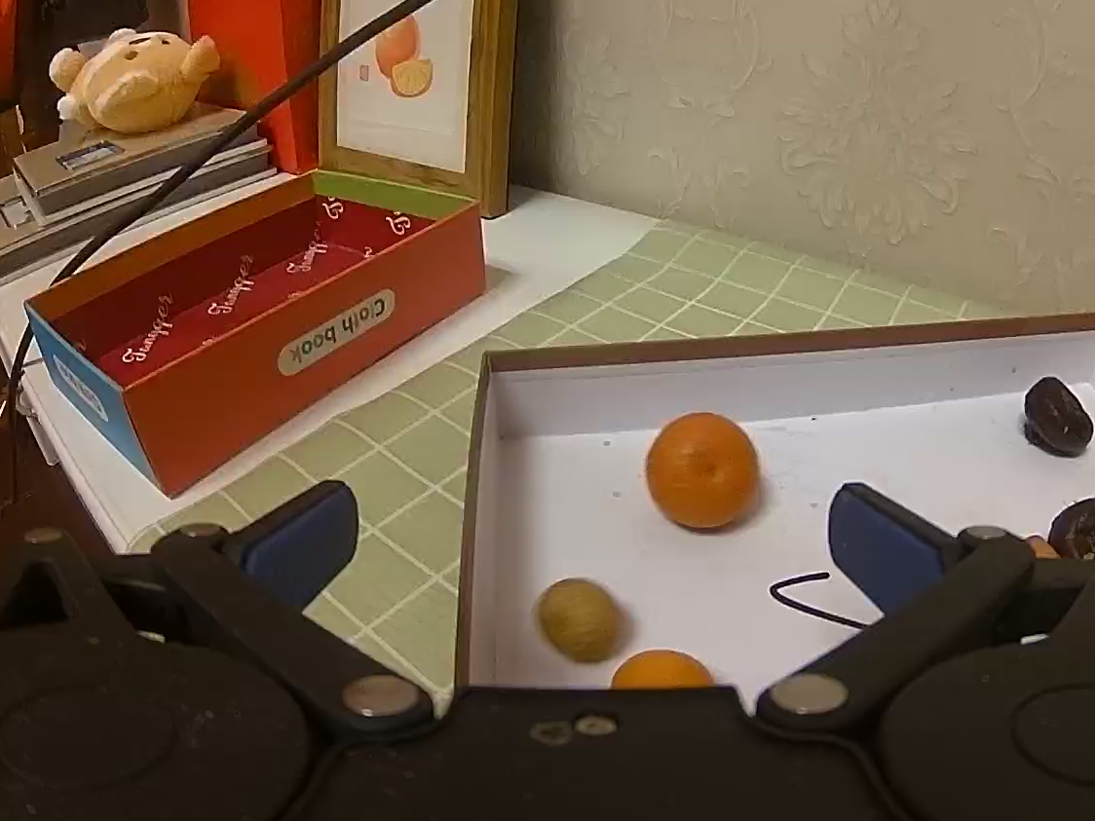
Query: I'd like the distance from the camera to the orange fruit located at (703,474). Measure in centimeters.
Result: It's about 25.9 cm away.
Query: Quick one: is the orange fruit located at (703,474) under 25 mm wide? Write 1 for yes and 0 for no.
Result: 0
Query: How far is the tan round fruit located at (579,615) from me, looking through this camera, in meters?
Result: Estimated at 0.208 m.
